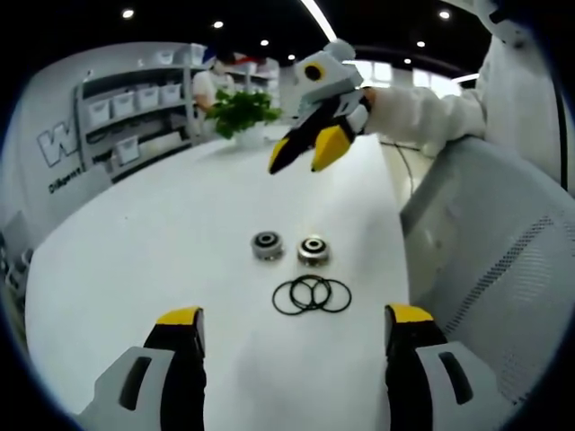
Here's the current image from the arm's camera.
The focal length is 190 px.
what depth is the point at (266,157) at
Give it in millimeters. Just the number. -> 676
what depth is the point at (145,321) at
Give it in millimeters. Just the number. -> 150
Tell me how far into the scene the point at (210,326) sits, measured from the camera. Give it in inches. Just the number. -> 6.3
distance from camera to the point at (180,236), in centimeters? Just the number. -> 28.9
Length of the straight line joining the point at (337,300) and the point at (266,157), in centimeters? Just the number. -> 60.1
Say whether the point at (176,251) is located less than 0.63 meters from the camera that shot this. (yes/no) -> Yes
